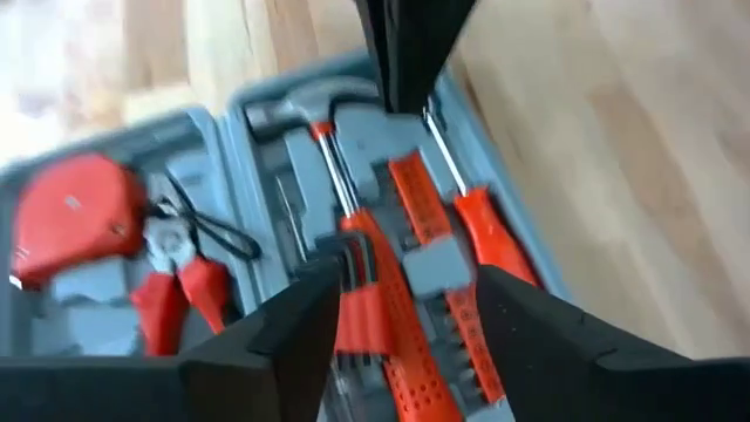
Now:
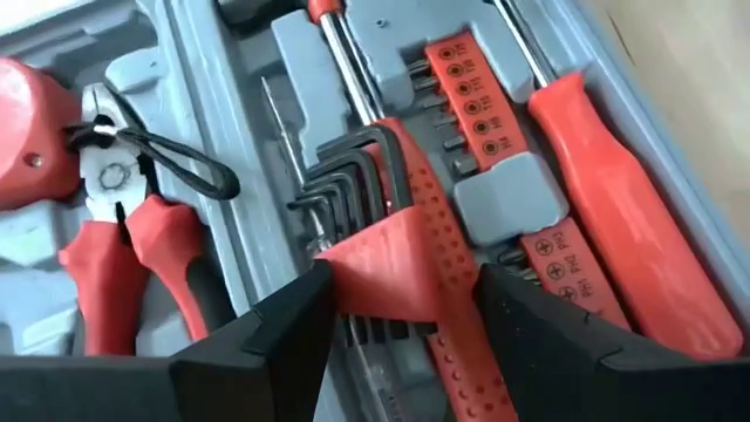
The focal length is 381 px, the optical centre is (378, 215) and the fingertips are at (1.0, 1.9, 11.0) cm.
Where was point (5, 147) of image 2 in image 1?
[97, 218]
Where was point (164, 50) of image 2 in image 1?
[211, 156]
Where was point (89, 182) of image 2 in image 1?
[154, 245]
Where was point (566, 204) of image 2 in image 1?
[475, 272]
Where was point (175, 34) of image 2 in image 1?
[219, 145]
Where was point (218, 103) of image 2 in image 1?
[247, 194]
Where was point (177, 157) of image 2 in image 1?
[217, 230]
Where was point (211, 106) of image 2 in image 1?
[242, 196]
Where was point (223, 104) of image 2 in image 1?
[251, 196]
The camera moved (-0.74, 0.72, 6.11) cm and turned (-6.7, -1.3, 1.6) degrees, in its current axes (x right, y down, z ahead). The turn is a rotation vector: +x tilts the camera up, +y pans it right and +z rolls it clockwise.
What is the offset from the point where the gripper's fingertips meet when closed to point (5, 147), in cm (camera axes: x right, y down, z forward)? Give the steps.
Match in image 1: (97, 218)
Lens distortion: small
With the camera's turn undone = (97, 218) rotated by (6.7, 1.3, -1.6) degrees = (108, 181)
Disparity in x = 108 - 5 = 103 px
Pixels from centre = 108 - 378 = -270 px
Depth = (focal length × move right - pixels from centre × move ahead) / disparity = (381 × (-0.74) - (-270) × 6.11) / 103 = (-281.94 - (-1649.7)) / 103 = 1367.76 / 103 = 13.3 cm
Right of the camera ≈ -13.2 cm
Down from the camera ≈ -2.4 cm
From the fingertips = (right, down, depth) - fingertips = (-13.2, -2.4, 13.3) - (1.0, 1.9, 11.0) = (-14.2, -4.3, 2.3) cm
Between the fingers? no
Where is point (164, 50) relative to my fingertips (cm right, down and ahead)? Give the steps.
Match in image 1: (211, 156)
Lens distortion: small
With the camera's turn undone = (211, 156) rotated by (6.7, 1.3, -1.6) degrees = (215, 115)
Disparity in y = 115 - 50 = 65 px
Pixels from centre = 115 - 215 = -100 px
Depth = (focal length × move down - pixels from centre × move ahead) / disparity = (381 × 0.72 - (-100) × 6.11) / 65 = (274.32 - (-611)) / 65 = 885.32 / 65 = 13.6 cm
Right of the camera = (x - centre x) × depth / focal length = (164 - 378) × 13.6 / 381 = -7.6 cm
Down from the camera = (y - centre y) × depth / focal length = (50 - 215) × 13.6 / 381 = -5.9 cm
From the fingertips = (right, down, depth) - fingertips = (-7.6, -5.9, 13.6) - (1.0, 1.9, 11.0) = (-8.6, -7.8, 2.6) cm
Between the fingers? no
